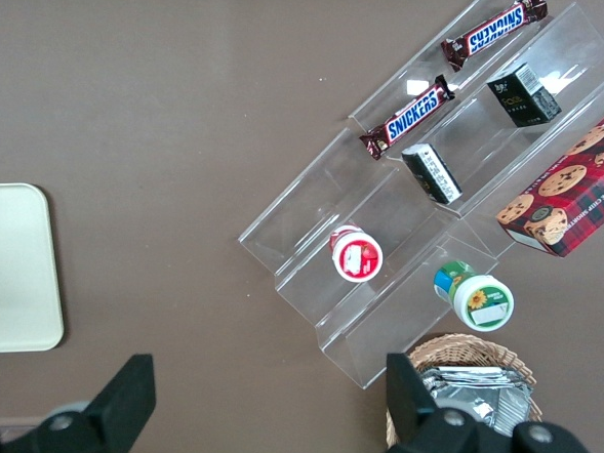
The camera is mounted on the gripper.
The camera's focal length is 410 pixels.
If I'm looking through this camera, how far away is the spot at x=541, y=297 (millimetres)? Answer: Roughly 628 millimetres.
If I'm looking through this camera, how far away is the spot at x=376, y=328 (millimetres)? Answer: Roughly 543 millimetres.
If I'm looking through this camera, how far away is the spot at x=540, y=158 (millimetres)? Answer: Roughly 468 millimetres.
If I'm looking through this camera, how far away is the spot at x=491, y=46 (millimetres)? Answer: Roughly 539 millimetres.
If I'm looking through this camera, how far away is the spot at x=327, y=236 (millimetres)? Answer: Roughly 591 millimetres.
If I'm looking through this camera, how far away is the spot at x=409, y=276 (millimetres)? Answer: Roughly 512 millimetres.
